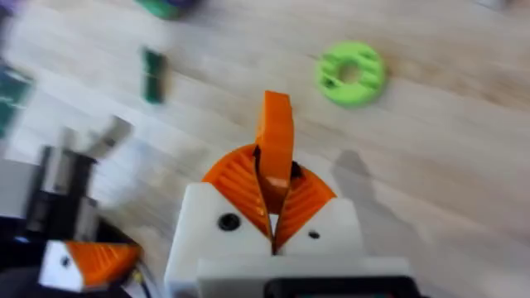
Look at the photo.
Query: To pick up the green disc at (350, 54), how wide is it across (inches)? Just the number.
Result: 3.6
